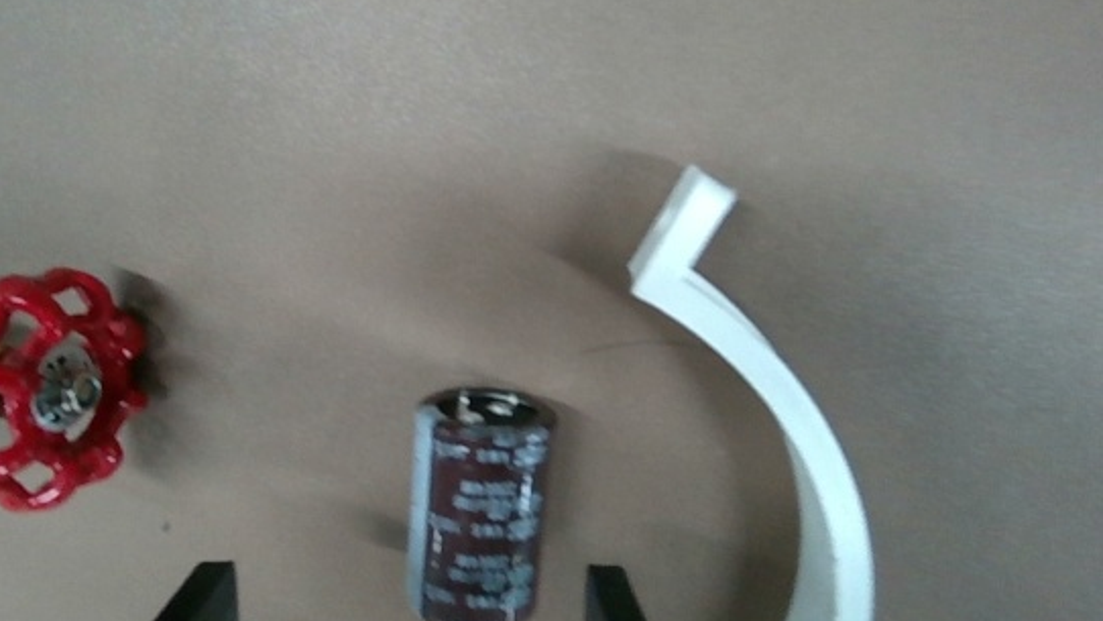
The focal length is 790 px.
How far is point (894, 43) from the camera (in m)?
0.15
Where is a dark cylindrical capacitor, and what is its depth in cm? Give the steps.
Pixel: (481, 436)
Opposite edges: (413, 505), (540, 518)
Span in pixels = √((540 − 413)² + (518 − 505)²) = 128 px
Real span ≈ 2.7 cm
Depth = focal length × real span / span in pixels = 790 × 2.7 / 128 = 16.7 cm
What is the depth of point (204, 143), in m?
0.18
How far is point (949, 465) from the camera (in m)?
0.17
